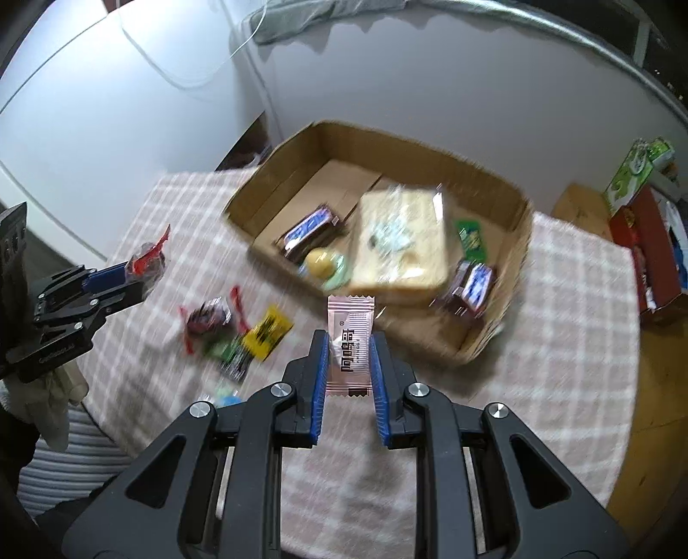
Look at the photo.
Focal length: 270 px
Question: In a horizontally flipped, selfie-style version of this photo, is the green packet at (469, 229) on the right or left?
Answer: left

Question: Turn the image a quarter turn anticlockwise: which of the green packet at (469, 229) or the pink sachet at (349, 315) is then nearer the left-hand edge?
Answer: the green packet

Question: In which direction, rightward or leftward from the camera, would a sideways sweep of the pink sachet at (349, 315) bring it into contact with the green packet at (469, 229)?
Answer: rightward

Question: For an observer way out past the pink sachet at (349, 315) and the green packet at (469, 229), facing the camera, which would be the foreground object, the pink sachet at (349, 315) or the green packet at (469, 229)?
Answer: the green packet

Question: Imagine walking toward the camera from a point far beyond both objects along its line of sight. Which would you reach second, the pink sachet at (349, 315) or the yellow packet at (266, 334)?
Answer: the pink sachet

